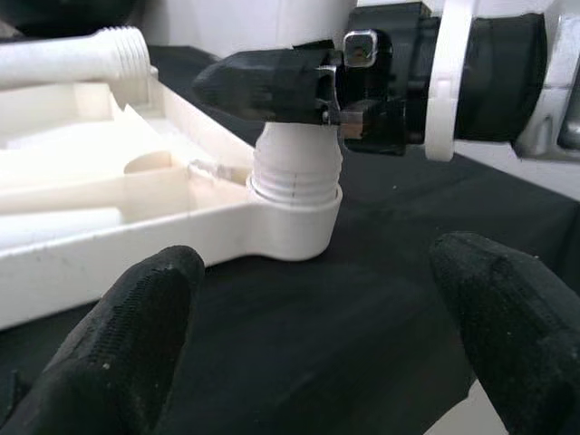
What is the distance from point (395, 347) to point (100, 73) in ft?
1.142

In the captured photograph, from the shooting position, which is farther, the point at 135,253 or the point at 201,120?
the point at 201,120

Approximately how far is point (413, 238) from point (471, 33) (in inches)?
5.98

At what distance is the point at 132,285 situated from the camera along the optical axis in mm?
73

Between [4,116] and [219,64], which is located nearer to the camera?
[219,64]

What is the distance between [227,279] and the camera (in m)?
0.198

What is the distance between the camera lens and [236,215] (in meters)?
0.186

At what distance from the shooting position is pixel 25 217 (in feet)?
0.554

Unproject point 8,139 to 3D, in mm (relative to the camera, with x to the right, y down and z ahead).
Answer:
(-249, -68, 319)

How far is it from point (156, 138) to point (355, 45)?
158 mm

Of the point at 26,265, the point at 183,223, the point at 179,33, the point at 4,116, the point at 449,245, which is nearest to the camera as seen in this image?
the point at 449,245

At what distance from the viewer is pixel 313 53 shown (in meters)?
0.143

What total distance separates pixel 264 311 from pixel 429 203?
18.6 centimetres

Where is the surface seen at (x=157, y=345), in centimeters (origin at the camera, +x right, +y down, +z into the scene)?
(-2.6, 2.5, 7.0)

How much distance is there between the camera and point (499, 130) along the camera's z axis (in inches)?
5.21

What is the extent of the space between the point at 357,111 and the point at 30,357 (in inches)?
6.21

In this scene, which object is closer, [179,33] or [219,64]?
[219,64]

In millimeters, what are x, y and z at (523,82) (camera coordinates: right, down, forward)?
(75, -44, 121)

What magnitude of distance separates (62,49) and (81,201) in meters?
0.223

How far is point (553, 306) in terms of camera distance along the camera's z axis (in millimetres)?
63

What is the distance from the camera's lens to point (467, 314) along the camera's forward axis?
82 millimetres

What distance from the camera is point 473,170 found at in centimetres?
38.1

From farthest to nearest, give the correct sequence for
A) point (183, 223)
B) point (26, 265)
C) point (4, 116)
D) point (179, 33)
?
point (179, 33), point (4, 116), point (183, 223), point (26, 265)
